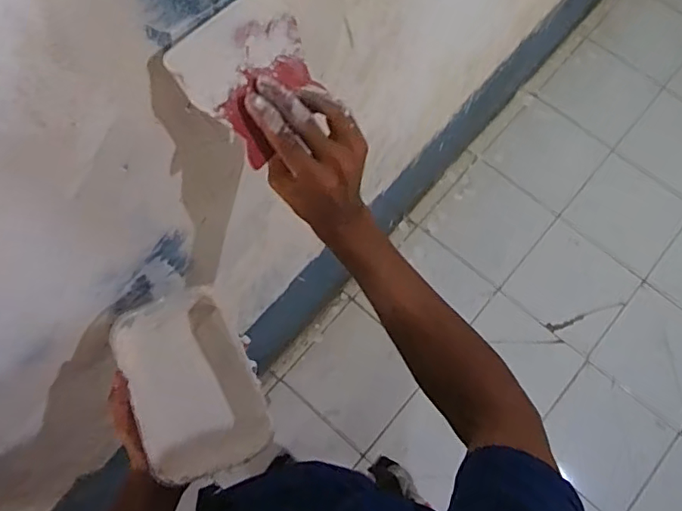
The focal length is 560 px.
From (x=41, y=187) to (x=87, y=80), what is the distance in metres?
0.087

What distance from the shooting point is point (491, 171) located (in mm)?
1740

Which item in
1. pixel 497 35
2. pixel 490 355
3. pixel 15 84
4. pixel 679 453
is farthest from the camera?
pixel 679 453

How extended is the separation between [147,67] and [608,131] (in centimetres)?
193.7

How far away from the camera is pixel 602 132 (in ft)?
6.504

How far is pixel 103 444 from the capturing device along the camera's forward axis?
0.882m

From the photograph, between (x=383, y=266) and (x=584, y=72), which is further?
(x=584, y=72)

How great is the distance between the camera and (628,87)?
196.7 cm

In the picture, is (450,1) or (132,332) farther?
(450,1)

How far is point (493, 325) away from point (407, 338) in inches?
49.27

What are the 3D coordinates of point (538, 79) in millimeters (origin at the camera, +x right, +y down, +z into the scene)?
(661, -588, 1863)

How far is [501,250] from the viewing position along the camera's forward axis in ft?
5.632

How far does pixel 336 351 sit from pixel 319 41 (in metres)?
1.147

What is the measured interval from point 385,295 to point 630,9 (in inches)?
77.50

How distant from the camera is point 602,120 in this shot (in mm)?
1991

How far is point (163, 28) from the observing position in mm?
391

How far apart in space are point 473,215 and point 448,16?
96.5cm

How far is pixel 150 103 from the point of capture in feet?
1.404

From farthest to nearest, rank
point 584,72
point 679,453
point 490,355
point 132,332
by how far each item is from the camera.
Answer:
point 584,72 > point 679,453 > point 132,332 > point 490,355

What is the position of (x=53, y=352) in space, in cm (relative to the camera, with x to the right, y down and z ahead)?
(-29.4, 9.9, 56.9)

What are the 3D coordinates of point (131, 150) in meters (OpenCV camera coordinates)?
(-0.169, -0.085, 0.450)

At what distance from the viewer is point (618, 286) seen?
166.8 cm

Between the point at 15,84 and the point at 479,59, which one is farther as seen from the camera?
the point at 479,59
